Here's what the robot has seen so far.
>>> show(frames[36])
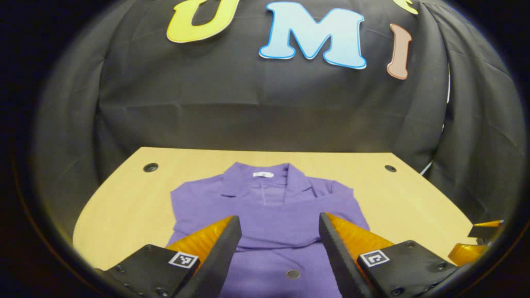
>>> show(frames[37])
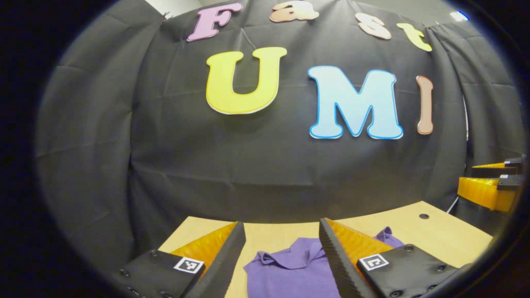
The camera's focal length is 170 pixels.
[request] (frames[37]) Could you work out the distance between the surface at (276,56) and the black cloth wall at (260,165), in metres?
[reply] Going straight from the surface at (276,56) to the black cloth wall at (260,165) covers 0.54 m.
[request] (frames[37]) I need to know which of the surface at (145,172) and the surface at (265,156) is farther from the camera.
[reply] When the surface at (145,172) and the surface at (265,156) are compared by camera distance, the farther is the surface at (145,172).
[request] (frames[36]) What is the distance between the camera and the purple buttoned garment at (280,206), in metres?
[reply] The purple buttoned garment at (280,206) lies at roughly 0.35 m from the camera.
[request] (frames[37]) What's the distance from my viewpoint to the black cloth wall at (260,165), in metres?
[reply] The camera's distance to the black cloth wall at (260,165) comes out to 0.62 m.
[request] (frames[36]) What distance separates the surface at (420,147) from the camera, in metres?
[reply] Measured from the camera, the surface at (420,147) is 0.60 m away.
